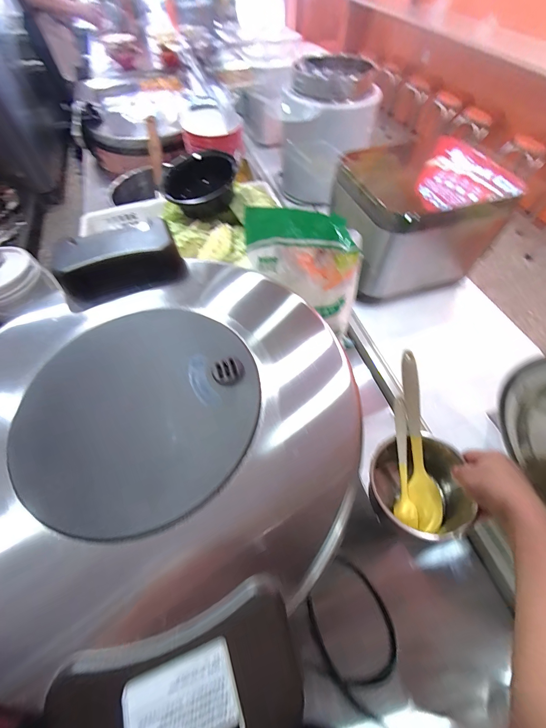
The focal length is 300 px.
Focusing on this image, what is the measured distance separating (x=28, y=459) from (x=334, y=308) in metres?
0.501

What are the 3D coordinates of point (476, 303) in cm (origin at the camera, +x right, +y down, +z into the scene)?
(53.7, -15.9, 78.5)

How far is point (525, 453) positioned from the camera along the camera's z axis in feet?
1.675

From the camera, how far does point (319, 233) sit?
20.55 inches

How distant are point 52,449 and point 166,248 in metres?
0.230

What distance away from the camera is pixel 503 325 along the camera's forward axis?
2.498 ft

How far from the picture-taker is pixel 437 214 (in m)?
0.557

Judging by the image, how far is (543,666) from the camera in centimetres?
17.3

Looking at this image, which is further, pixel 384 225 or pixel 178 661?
pixel 384 225

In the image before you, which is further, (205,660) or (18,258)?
(18,258)

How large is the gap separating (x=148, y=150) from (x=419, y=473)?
1.265m

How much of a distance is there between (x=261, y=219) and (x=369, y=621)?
0.905 m

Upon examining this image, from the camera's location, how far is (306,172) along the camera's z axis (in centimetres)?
98.6

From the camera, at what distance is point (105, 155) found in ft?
3.651

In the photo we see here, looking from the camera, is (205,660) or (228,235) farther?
(228,235)

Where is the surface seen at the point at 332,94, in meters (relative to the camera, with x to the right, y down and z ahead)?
(0.165, -0.751, 0.826)

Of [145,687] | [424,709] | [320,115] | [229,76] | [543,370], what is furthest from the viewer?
[229,76]

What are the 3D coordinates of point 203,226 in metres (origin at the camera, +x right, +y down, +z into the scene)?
(-0.150, -0.295, 0.638)

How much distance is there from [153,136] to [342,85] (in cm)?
63.6

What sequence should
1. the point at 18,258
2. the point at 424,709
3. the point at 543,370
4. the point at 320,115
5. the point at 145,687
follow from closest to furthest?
the point at 145,687, the point at 543,370, the point at 424,709, the point at 320,115, the point at 18,258

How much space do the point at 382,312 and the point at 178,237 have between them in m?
0.493

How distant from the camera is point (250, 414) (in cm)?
25.4

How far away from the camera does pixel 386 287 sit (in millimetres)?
696
